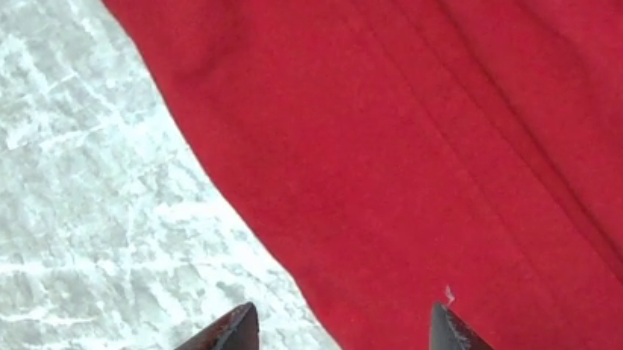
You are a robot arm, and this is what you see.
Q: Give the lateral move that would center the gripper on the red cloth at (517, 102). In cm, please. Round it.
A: Right: 7 centimetres
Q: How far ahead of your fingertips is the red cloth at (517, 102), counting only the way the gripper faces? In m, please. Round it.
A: 0.14 metres
